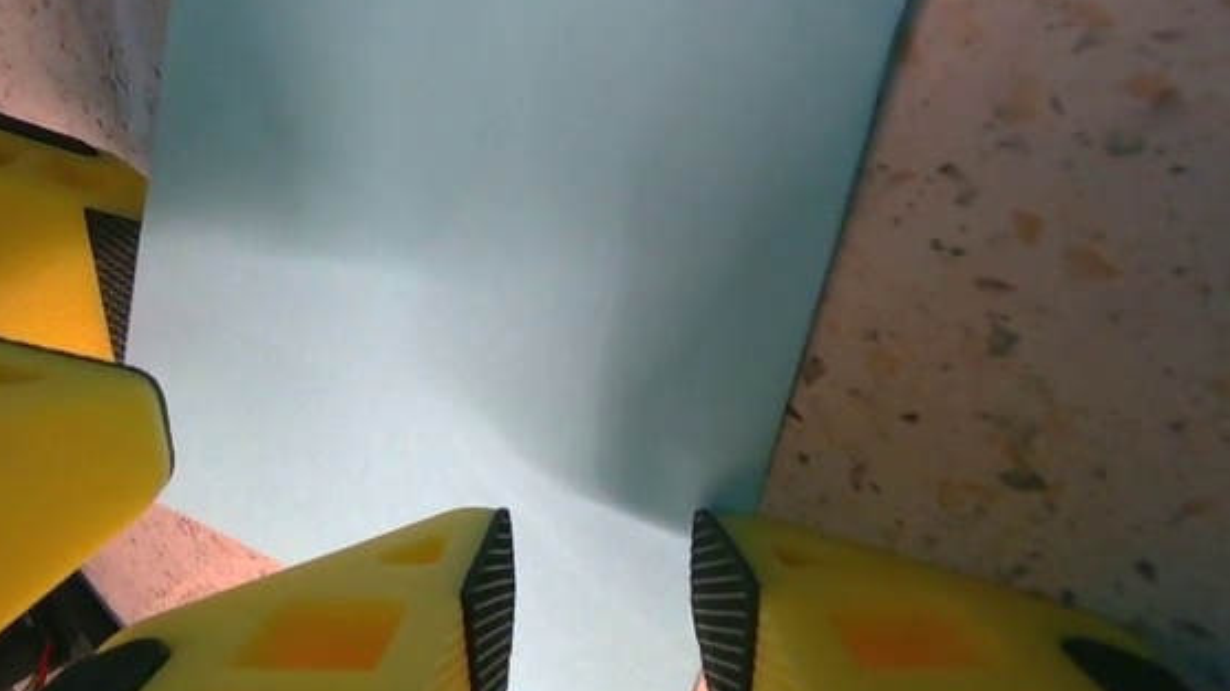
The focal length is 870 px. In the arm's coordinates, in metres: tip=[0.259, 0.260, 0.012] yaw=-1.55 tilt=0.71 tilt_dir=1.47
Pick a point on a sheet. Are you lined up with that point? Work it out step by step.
Sheet: at (550, 89)
Spot straight below the gripper: (643, 521)
Offset right in the picture ≈ -0.012 m
Offset up in the picture ≈ 0.048 m
Picture right, in the arm's axes = (cos(yaw), sin(yaw)) = (cos(-1.55), sin(-1.55)) = (0.021, -1.000)
Picture up, in the arm's axes = (-sin(yaw), cos(yaw)) = (1.000, 0.021)
Move = offset right · picture right + offset up · picture up = -0.012 · (0.021, -1.000) + 0.048 · (1.000, 0.021) = (0.048, 0.013) m
Goal = tip + move = (0.259, 0.260) + (0.048, 0.013) = (0.307, 0.273) m
Length of the move = √(0.048² + 0.013²) = 0.050 m
Lined up (within 0.02 m)? 0.050 ≥ 0.02, so no
